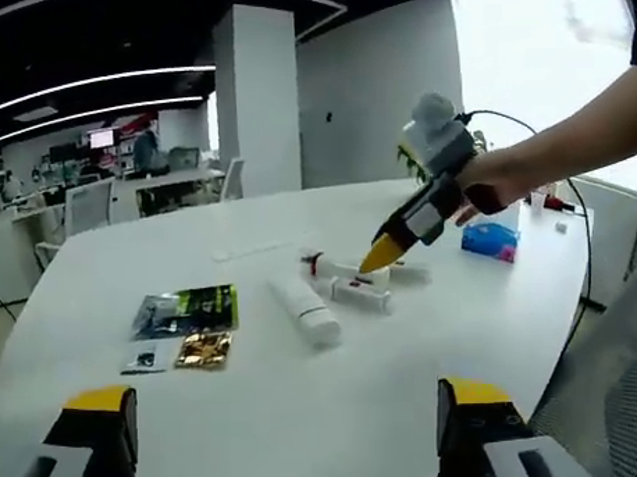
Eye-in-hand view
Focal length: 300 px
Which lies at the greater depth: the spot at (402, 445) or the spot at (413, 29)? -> The spot at (413, 29).
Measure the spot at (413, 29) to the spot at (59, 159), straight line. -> About 600 cm.
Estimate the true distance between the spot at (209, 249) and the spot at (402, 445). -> About 57 cm.
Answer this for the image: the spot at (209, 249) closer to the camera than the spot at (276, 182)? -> Yes.
